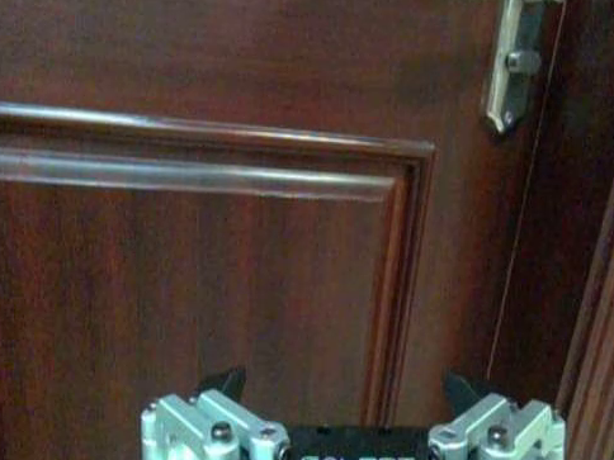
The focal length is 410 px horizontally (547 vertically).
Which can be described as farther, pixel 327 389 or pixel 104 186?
pixel 327 389

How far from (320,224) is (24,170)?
0.250 metres

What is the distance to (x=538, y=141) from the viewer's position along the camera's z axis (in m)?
0.411

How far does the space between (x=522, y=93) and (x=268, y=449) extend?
376 millimetres

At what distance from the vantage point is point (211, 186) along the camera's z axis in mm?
370

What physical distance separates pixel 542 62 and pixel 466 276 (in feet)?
0.581

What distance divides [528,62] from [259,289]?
11.82 inches

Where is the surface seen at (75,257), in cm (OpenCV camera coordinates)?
(-20.1, 1.9, 36.4)

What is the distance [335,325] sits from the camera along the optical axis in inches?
16.88

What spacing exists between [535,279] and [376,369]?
18.3cm

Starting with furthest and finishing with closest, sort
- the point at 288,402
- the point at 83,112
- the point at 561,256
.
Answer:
1. the point at 288,402
2. the point at 561,256
3. the point at 83,112

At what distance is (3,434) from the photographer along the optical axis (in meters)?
0.391

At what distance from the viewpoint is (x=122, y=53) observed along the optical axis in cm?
33.2

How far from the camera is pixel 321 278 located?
41.2 centimetres

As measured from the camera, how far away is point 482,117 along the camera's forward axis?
39.9cm

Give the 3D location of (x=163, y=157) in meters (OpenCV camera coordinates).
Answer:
(-0.123, -0.046, 0.357)

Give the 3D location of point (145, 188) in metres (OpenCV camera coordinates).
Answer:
(-0.140, -0.027, 0.361)

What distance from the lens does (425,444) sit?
13.6cm

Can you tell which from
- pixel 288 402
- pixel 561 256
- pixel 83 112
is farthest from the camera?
pixel 288 402

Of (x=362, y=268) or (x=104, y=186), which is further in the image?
(x=362, y=268)

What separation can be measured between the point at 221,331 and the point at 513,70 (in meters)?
0.336

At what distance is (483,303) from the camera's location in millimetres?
456
